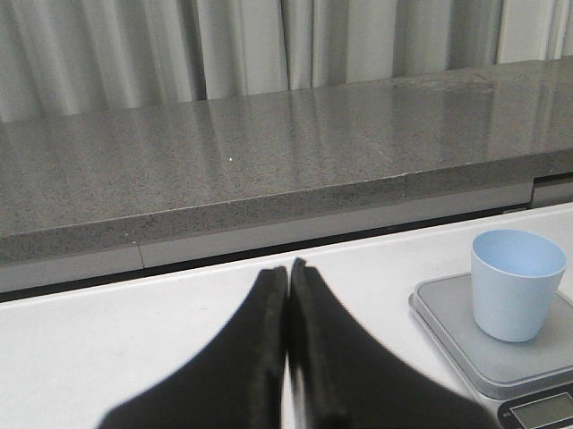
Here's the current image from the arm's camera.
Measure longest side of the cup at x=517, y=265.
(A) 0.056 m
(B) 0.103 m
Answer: B
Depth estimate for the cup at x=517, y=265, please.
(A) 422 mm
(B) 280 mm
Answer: A
